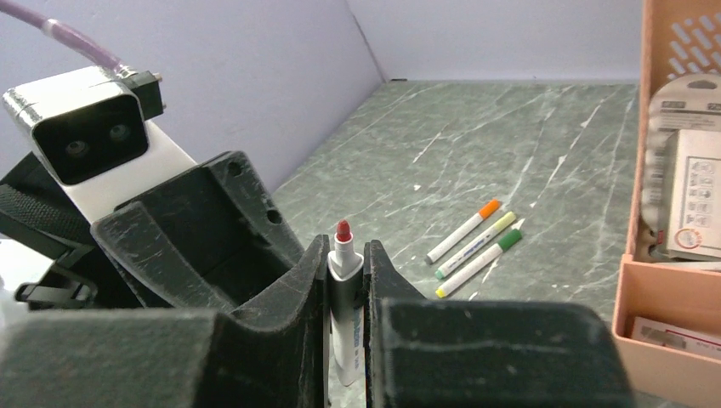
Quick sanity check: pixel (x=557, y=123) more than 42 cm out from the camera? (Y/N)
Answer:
Y
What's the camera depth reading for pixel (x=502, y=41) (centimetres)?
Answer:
65.0
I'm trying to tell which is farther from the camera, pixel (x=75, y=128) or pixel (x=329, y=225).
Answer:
pixel (x=329, y=225)
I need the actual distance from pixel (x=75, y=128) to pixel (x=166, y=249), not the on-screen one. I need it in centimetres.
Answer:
6.1
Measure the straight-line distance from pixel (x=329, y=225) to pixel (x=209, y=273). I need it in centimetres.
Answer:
43.9
